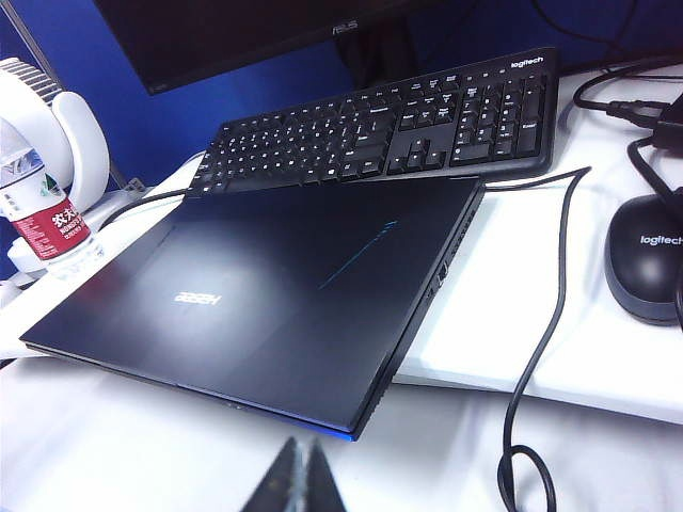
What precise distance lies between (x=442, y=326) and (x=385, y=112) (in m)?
0.30

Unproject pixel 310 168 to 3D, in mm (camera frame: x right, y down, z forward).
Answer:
(-41, -95, 533)

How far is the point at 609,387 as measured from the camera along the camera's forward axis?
0.773 feet

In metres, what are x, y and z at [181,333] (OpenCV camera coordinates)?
(-0.121, 0.058, 0.355)

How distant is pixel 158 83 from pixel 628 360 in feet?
2.04

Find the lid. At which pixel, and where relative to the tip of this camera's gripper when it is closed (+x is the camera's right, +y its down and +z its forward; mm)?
(288,276), offset (-36, -20, 270)

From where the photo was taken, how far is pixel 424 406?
305mm

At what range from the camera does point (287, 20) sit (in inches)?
20.43

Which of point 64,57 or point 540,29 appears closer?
point 540,29

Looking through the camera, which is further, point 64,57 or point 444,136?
point 64,57

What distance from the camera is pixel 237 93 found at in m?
0.75

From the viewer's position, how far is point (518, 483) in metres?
0.25

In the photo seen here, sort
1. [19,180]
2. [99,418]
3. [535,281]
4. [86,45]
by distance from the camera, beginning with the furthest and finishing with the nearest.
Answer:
[86,45] → [19,180] → [99,418] → [535,281]

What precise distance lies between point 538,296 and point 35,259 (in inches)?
28.54

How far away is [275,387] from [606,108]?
1.169ft

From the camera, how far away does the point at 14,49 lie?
0.83 m

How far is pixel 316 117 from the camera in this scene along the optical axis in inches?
22.86

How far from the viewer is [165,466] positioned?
0.34 m
